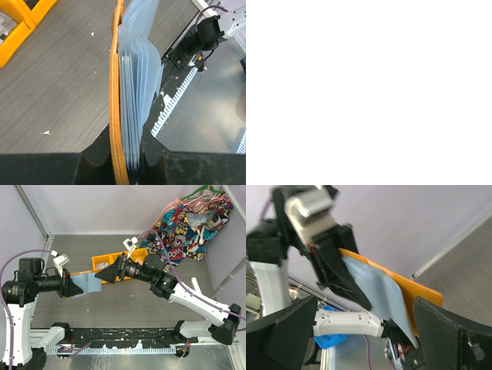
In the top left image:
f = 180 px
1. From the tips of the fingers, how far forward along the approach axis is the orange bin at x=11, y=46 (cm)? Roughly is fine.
~24 cm
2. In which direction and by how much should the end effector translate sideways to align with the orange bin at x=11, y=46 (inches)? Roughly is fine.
9 in left
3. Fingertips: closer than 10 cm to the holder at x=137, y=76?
yes
